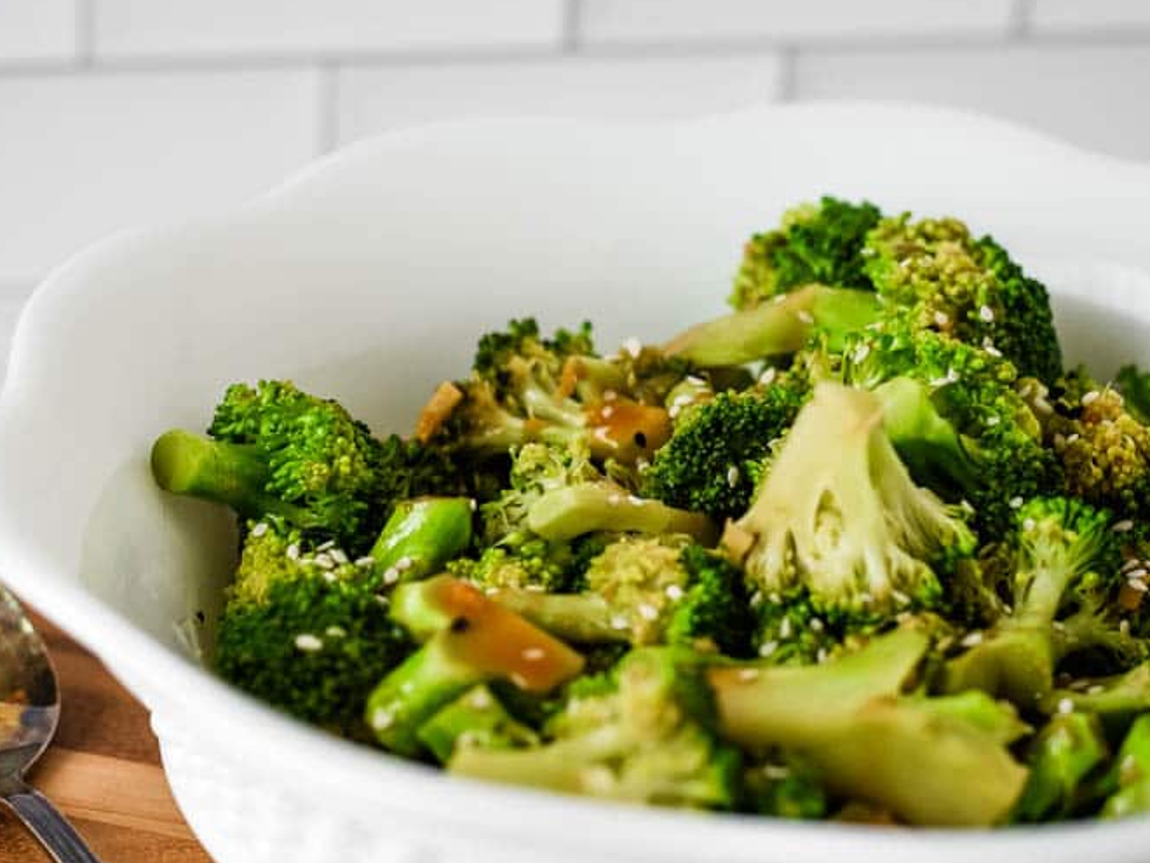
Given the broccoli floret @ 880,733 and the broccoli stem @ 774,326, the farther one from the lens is the broccoli stem.
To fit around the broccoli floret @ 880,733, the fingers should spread 3 cm.
